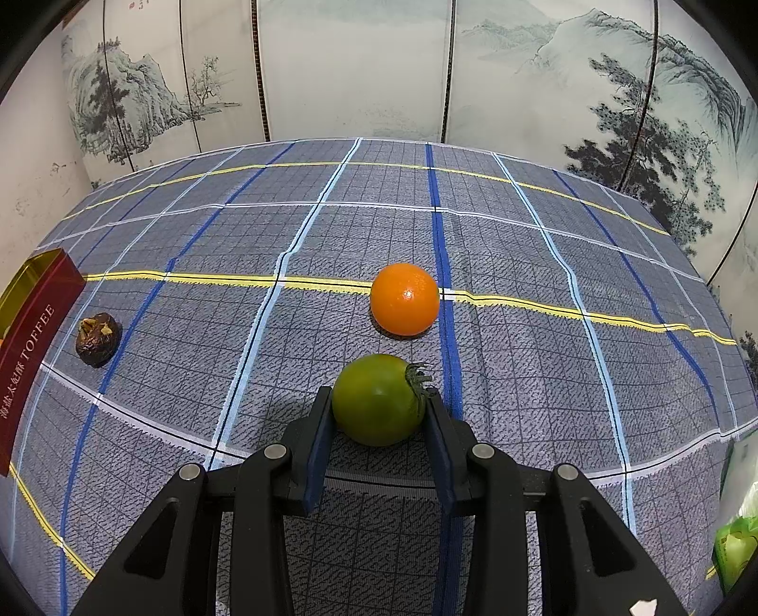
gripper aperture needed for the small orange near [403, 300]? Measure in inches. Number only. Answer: 1.3
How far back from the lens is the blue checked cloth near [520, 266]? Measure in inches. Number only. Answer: 7.5
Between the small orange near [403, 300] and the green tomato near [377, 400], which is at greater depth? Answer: small orange
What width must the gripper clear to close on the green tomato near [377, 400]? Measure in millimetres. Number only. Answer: 35
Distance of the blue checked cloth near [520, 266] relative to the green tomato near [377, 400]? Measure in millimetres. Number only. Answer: 156
